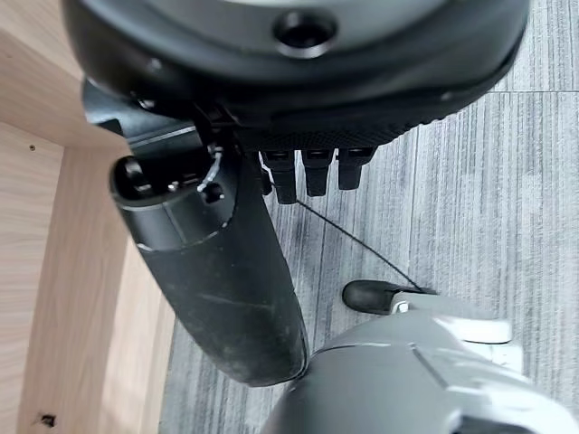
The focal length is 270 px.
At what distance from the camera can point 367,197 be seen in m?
0.58

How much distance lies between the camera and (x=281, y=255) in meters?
0.09

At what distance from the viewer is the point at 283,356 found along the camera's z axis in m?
0.09

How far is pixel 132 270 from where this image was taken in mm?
437

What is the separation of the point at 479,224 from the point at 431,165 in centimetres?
14.9

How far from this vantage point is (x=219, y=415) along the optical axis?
1.812 feet

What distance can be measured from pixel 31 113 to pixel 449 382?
0.54 metres

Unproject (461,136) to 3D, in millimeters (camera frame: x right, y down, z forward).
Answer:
(360, -186, 567)

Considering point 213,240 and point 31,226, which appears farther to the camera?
point 31,226

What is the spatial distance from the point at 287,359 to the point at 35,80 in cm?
38.7

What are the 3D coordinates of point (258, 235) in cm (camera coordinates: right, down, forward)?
(-0.8, 0.2, 7.2)

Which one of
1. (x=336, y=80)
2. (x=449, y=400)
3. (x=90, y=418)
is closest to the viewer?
(x=336, y=80)

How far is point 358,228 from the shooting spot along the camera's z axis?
1.866 ft

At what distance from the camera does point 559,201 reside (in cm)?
51.4

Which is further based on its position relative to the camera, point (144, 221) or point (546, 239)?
point (546, 239)

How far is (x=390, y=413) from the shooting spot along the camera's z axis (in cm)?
9.5

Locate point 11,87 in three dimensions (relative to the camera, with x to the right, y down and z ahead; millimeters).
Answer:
(-307, -155, 298)

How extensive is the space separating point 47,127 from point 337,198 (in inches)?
20.34

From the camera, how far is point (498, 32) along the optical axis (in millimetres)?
45

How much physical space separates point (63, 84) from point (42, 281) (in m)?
0.37

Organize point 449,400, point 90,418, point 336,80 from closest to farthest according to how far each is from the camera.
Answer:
point 336,80, point 449,400, point 90,418

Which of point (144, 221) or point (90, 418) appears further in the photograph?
point (90, 418)

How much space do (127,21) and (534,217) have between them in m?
0.69
